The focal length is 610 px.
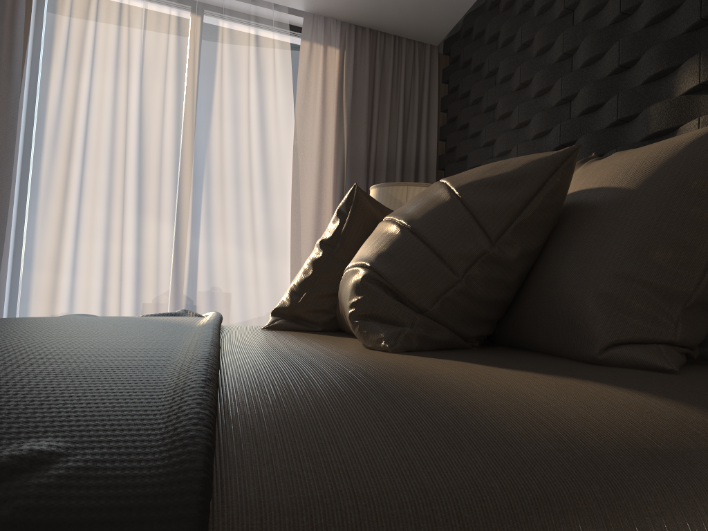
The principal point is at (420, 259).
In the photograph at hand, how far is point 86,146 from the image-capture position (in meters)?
3.29

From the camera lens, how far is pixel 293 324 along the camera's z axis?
5.22ft

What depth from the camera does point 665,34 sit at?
2.03 meters

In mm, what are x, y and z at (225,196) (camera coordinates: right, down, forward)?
(-1168, -374, 3628)

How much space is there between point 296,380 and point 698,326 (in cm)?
70

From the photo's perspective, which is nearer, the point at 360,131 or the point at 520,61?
the point at 520,61

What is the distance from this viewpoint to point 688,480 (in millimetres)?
565

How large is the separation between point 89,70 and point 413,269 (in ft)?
10.00

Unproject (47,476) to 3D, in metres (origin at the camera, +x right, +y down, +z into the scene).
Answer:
(-0.25, 0.15, 0.41)

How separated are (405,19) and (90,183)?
2117 mm

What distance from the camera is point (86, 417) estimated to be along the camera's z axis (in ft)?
1.61

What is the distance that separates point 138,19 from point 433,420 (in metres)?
3.64

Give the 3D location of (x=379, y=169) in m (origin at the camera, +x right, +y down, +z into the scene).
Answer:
(-0.27, -0.60, 4.04)

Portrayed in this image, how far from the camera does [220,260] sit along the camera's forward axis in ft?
11.7

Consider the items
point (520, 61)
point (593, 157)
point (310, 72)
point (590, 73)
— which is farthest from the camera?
point (310, 72)

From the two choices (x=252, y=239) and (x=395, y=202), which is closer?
(x=395, y=202)

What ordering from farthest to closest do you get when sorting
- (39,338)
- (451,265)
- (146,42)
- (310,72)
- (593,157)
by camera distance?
(310,72)
(146,42)
(593,157)
(451,265)
(39,338)

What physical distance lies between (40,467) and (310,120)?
3.58 metres

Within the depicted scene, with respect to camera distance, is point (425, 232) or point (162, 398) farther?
point (425, 232)

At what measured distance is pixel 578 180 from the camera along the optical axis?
1254 mm

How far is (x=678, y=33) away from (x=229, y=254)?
2.68 m

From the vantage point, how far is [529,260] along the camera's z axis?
3.93 ft

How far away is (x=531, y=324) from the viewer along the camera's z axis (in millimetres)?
1173
